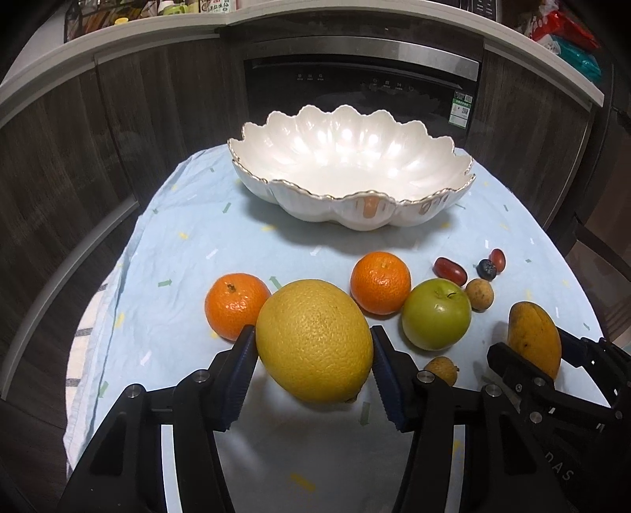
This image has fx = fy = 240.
In the picture, is moving to the green apple @ [437, 309] from the centre a move towards or away from the left edge?
1: towards 2: away from
Answer: 2: away from
After turning the printed photo 360 degrees, which side of the green apple @ [437, 309] is the large yellow citrus fruit @ [314, 341] on, right or left?
1: right 2: left
Answer: 2: left
